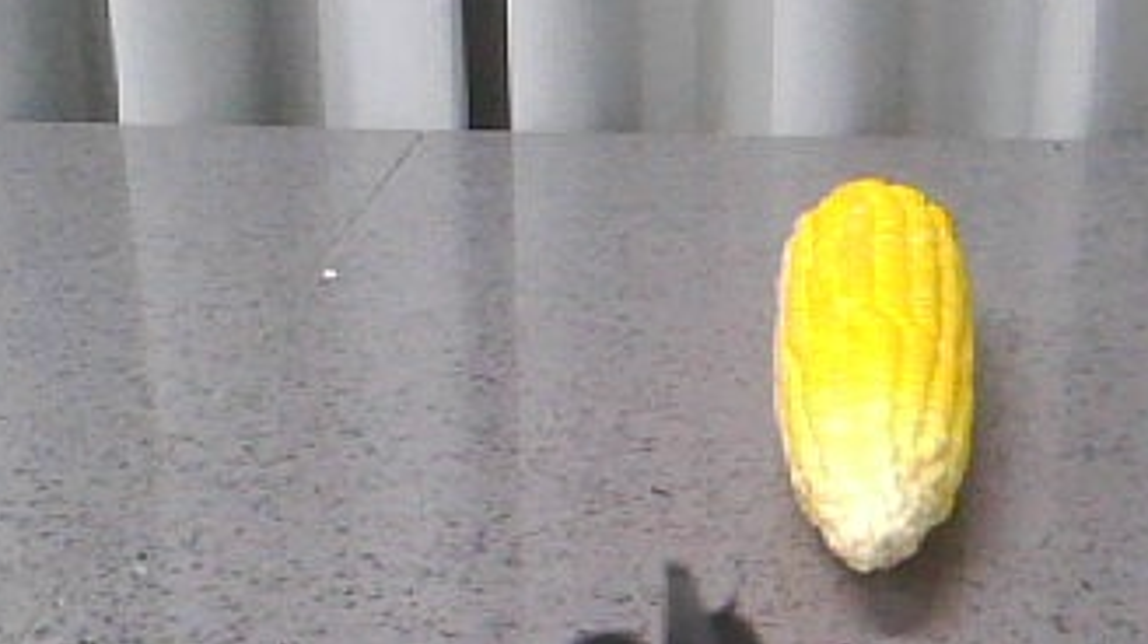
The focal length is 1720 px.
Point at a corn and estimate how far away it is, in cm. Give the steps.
Location: (880, 365)
Endpoints: (775, 374), (974, 374)
Span in pixels = 974 − 775 = 199 px
Physical span ≈ 4.6 cm
Depth = focal length × physical span ÷ span in pixels = 1720 × 4.6 ÷ 199 = 39.8 cm
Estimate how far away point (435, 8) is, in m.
0.76
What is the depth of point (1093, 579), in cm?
37.1
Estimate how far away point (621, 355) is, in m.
0.50
